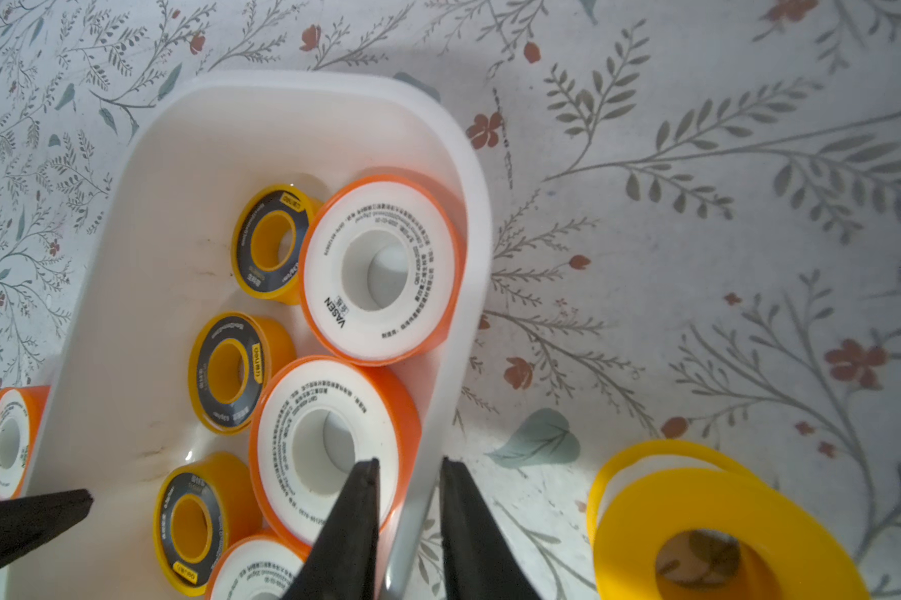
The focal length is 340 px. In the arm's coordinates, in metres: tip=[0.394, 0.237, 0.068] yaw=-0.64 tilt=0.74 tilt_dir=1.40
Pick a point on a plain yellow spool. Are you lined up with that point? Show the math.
Plain yellow spool: at (794, 565)
Going straight down, the gripper lands at: (410, 483)
Error right in the picture ≈ 0.091 m
Error up in the picture ≈ -0.013 m
Picture right, in the arm's axes = (cos(yaw), sin(yaw)) = (cos(-0.64), sin(-0.64)) = (0.802, -0.597)
Picture up, in the arm's axes = (-sin(yaw), cos(yaw)) = (0.597, 0.802)
Move = error right × picture right + error up × picture up = 0.091 × (0.802, -0.597) + (-0.013) × (0.597, 0.802) = (0.065, -0.065) m
Goal = tip + move = (0.394, 0.237) + (0.065, -0.065) = (0.459, 0.172) m
Length of the move = √(0.065² + (-0.065)²) = 0.092 m
Lined up (within 0.02 m)? 0.092 ≥ 0.02, so no
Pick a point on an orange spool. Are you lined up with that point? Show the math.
Orange spool: at (333, 406)
Going straight down, the gripper lands at: (410, 483)
Error right in the picture ≈ -0.045 m
Error up in the picture ≈ 0.014 m
Picture right, in the arm's axes = (cos(yaw), sin(yaw)) = (cos(-0.64), sin(-0.64)) = (0.802, -0.597)
Picture up, in the arm's axes = (-sin(yaw), cos(yaw)) = (0.597, 0.802)
Move = error right × picture right + error up × picture up = -0.045 × (0.802, -0.597) + 0.014 × (0.597, 0.802) = (-0.028, 0.038) m
Goal = tip + move = (0.394, 0.237) + (-0.028, 0.038) = (0.366, 0.275) m
Length of the move = √((-0.028)² + 0.038²) = 0.047 m
Lined up (within 0.02 m)? 0.047 ≥ 0.02, so no
